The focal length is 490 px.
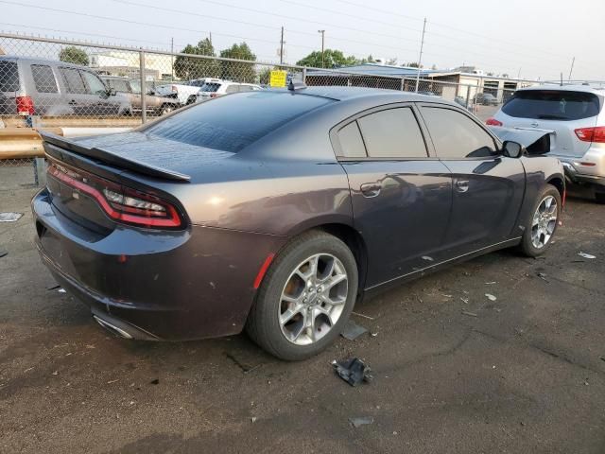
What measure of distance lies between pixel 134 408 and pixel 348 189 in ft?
5.36

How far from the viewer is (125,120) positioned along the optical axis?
8719mm

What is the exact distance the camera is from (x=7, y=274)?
13.0 feet

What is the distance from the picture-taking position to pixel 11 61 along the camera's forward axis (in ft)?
28.4

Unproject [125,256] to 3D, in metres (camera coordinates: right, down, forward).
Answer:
(-0.82, 0.14, 2.29)

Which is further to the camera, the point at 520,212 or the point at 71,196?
the point at 520,212

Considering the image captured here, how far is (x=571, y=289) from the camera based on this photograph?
4.23m

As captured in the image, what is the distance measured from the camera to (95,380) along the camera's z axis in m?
2.67

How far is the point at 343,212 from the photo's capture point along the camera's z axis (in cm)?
286

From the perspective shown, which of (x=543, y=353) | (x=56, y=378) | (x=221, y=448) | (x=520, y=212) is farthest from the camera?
(x=520, y=212)

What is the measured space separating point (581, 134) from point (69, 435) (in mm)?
7114

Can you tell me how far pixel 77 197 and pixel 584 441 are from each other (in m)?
2.84

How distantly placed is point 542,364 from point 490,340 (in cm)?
36

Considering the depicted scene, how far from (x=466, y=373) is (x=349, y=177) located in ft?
4.40

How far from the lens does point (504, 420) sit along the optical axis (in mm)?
2502

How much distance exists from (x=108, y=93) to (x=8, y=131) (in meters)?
4.66

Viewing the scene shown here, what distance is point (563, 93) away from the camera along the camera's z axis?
7258 mm

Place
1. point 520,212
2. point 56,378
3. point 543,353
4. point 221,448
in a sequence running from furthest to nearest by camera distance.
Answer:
point 520,212
point 543,353
point 56,378
point 221,448

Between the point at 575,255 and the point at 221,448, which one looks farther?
the point at 575,255

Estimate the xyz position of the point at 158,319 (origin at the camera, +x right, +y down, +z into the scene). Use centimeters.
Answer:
(-70, 45, 239)

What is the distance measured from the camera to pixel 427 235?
11.5 ft

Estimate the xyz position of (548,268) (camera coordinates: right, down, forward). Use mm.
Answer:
(2361, 394, 4738)

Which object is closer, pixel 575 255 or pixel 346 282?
pixel 346 282
